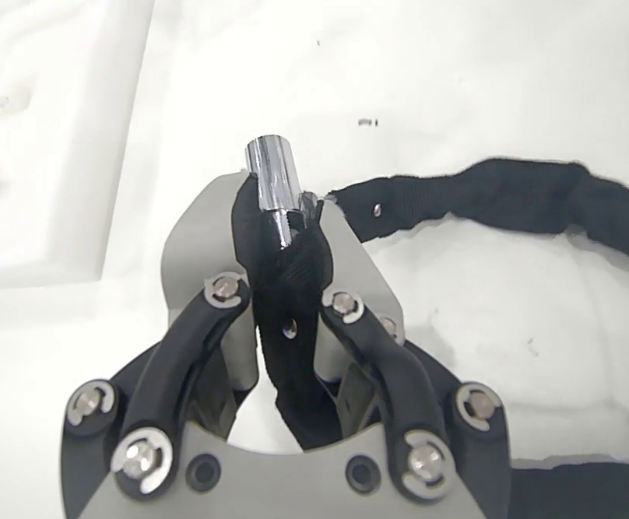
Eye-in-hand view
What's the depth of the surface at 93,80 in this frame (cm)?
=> Approximately 24.4 centimeters
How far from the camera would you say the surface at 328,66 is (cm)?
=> Approximately 23.5 centimeters
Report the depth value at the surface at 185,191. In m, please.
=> Approximately 0.242 meters
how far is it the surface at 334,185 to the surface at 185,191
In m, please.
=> Approximately 0.102 meters
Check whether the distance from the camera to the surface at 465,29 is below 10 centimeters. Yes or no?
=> No
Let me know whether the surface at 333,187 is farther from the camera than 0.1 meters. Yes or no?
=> Yes
